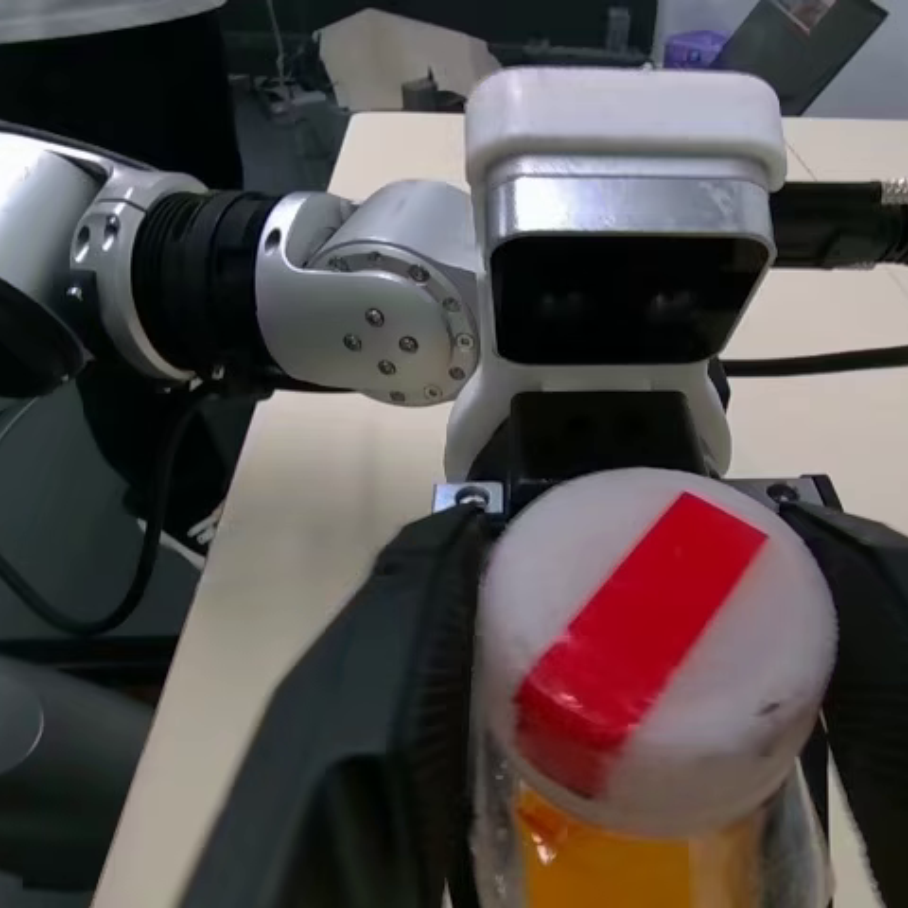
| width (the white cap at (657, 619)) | 0.037 m |
